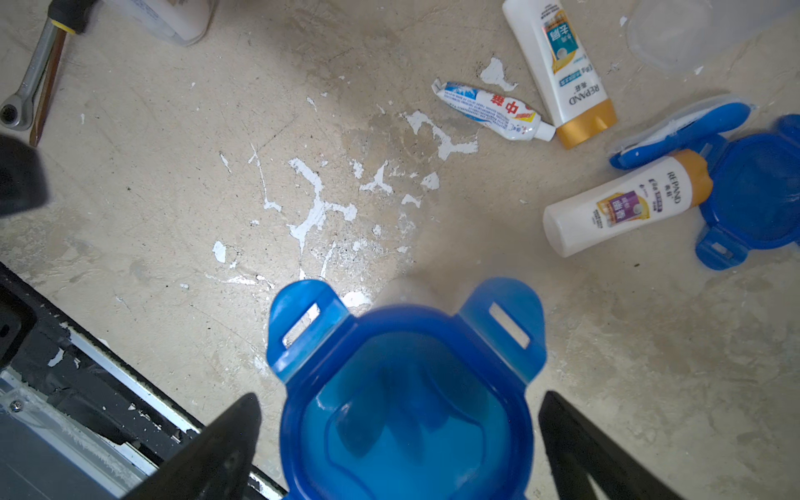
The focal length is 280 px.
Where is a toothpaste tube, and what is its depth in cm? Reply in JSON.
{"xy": [501, 113], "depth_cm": 22.1}
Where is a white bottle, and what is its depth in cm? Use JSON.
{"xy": [671, 184], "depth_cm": 20.8}
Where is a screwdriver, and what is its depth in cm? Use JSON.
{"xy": [73, 19], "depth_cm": 23.5}
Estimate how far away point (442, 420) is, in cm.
9.4
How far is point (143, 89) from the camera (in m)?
0.24
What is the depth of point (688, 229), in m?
0.23
